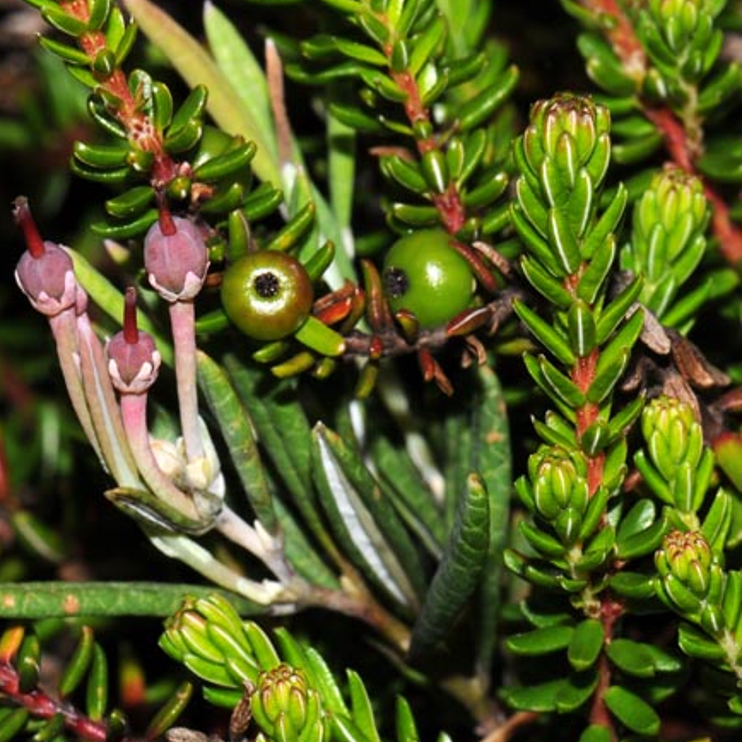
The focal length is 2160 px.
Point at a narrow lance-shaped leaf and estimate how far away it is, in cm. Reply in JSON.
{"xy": [69, 599], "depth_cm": 15.6}
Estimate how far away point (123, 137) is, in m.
0.153
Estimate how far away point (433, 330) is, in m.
0.156
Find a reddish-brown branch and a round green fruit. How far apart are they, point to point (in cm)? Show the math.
Reddish-brown branch: pixel (125, 101), depth ≈ 15.3 cm
Round green fruit: pixel (428, 277), depth ≈ 15.4 cm
Difference across the image ≈ 2.5 cm
Depth difference = 15.4 - 15.3 = 0.1 cm
Straight-line distance = sqrt(difference across the image^2 + depth difference^2) = sqrt(2.5^2 + 0.1^2) = 2.5 cm
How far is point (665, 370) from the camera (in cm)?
15.7
